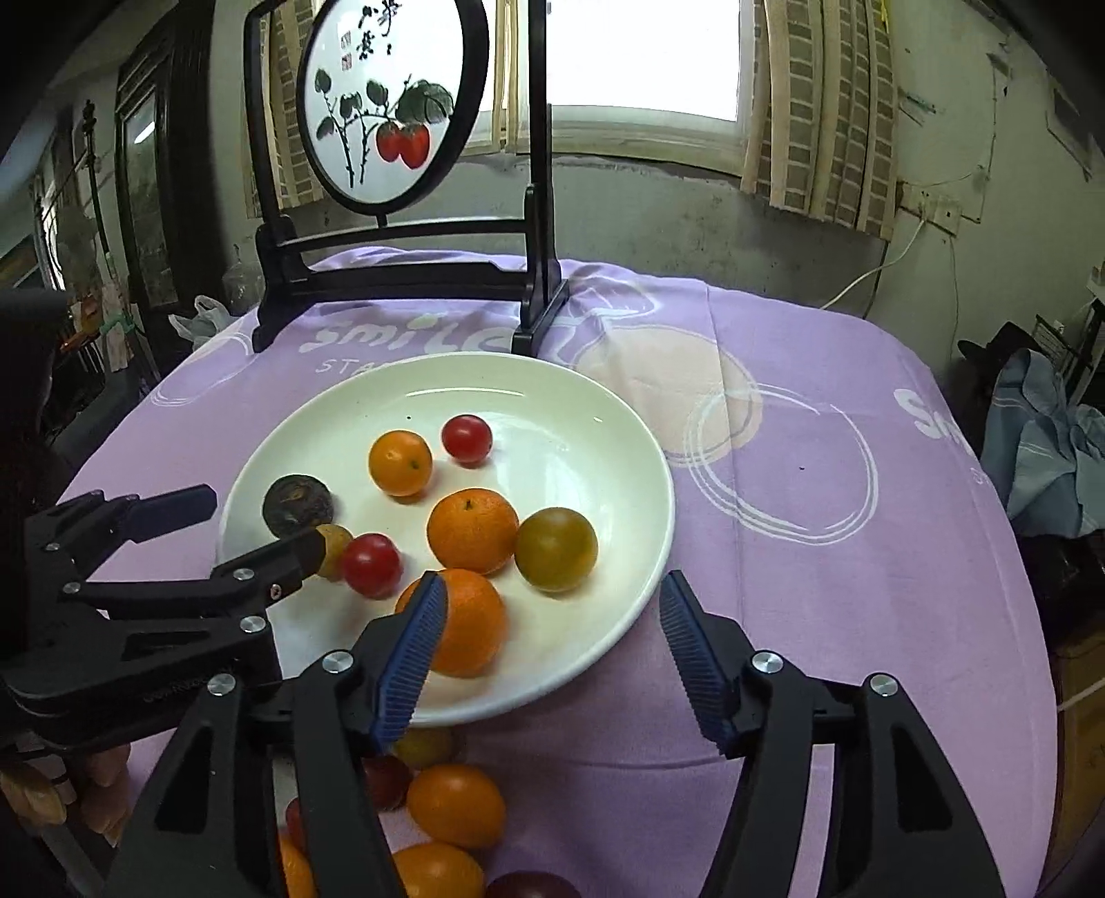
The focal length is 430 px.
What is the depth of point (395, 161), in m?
0.296
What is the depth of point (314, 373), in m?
0.340
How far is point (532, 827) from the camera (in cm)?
12.6
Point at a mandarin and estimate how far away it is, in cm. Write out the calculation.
Location: (472, 530)
Opposite edges: (427, 521), (516, 538)
Size in pixels = √((516 - 427)² + (538 - 521)²) = 91 px
Real size ≈ 4.3 cm
Distance = focal length · real size / size in pixels = 430 · 4.3 / 91 = 20.3 cm
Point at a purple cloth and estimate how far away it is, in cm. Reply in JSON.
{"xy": [864, 588], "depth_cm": 18.9}
